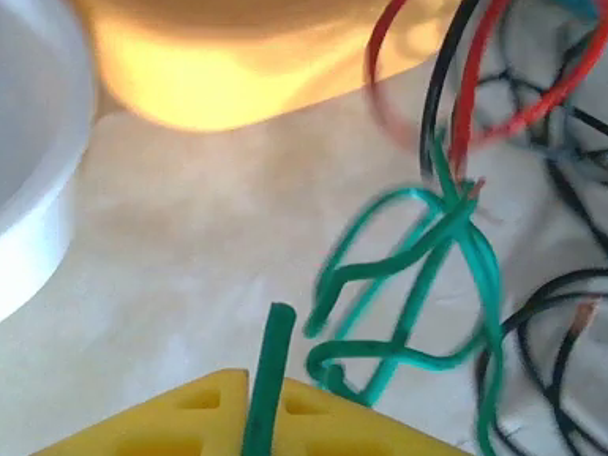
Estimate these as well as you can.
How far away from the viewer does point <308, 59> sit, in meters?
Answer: 0.177 meters
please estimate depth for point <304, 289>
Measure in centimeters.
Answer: 19.0 centimeters
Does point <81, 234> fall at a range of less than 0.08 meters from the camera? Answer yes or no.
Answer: no
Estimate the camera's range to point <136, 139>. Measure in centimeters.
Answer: 20.2 centimeters
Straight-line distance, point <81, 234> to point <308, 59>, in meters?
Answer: 0.086 meters
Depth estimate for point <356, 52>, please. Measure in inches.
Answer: 7.4 inches
